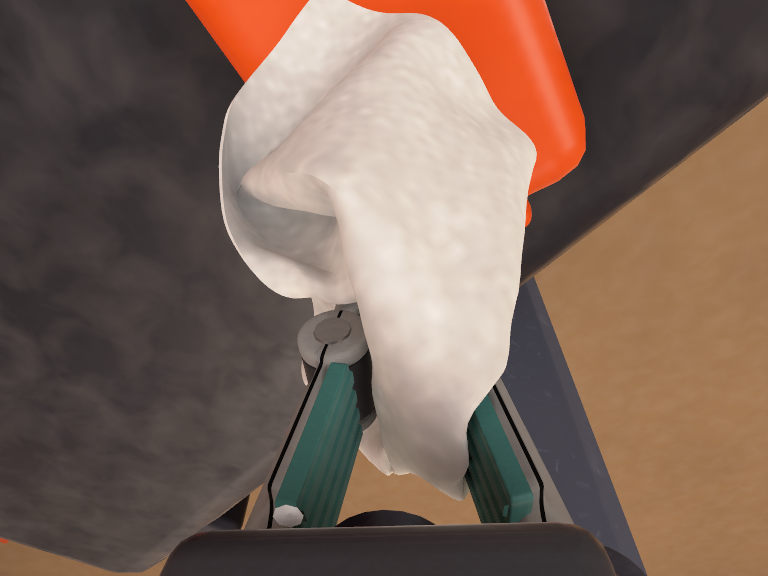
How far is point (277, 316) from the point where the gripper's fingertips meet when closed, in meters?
0.229

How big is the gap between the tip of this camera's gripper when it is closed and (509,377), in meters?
0.341

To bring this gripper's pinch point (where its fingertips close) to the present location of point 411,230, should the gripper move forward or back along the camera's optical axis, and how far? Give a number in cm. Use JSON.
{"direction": "back", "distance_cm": 4.8}

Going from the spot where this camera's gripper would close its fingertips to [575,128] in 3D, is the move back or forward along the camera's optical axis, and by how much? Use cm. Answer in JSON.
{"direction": "forward", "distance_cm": 9.0}

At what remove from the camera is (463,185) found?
3.97 inches

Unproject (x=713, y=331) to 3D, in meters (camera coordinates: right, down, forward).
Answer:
(0.687, 0.091, 1.037)

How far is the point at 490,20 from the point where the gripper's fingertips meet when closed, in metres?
0.123

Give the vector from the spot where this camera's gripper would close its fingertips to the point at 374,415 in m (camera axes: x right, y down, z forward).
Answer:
(-0.007, 0.031, -0.022)

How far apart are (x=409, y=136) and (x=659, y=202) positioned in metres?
0.894

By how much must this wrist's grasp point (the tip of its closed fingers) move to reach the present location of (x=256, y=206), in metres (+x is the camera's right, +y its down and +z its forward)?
(-0.040, -0.020, 0.001)

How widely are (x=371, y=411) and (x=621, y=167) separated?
0.236 meters

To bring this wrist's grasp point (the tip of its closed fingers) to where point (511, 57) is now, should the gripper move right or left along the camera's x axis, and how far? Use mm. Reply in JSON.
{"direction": "right", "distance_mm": 47}

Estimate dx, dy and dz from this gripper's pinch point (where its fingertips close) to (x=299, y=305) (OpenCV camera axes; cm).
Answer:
(-6.3, 1.4, 20.8)

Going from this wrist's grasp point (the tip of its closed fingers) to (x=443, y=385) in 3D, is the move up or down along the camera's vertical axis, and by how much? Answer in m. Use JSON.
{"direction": "down", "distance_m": 0.018}

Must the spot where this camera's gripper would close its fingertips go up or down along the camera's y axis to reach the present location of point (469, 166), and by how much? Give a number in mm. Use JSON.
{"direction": "up", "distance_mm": 24}

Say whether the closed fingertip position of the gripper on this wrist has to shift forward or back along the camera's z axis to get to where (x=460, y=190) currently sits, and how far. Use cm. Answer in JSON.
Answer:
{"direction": "back", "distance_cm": 3.7}

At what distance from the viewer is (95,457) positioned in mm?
459

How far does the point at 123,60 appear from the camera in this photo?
24.8 cm

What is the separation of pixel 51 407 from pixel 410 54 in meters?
0.436

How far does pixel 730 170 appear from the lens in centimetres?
81.9
